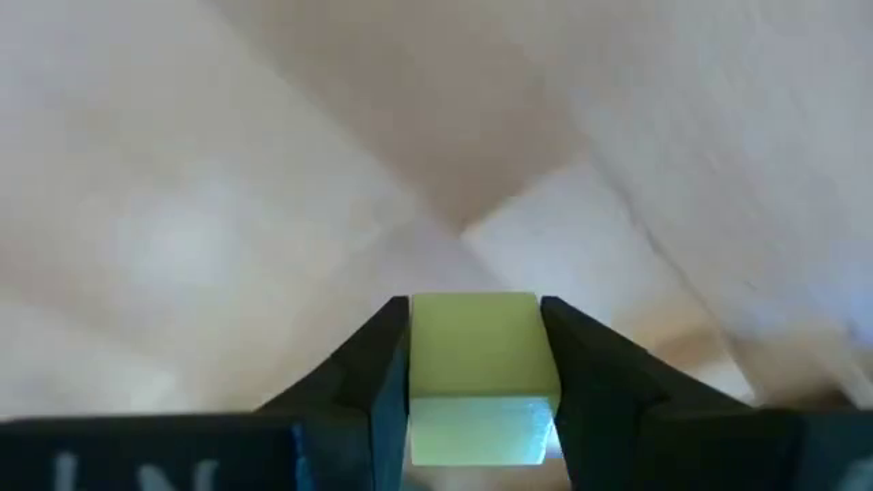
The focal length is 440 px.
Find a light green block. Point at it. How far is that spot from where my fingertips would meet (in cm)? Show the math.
Where the fingertips would meet: pixel (480, 321), depth ≈ 10.9 cm
Light green block: pixel (475, 347), depth ≈ 9.2 cm
Forward = object depth - fingertip depth = 9.2 - 10.9 = -1.7 cm
Right of the fingertips ≈ -0.3 cm
Down from the fingertips ≈ 0.2 cm
Distance = √(forward² + right² + down²) = √((-1.7)² + (-0.3)² + 0.2²) = 1.7 cm
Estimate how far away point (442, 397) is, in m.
0.084
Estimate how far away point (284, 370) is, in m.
0.193
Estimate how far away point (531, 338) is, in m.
0.094
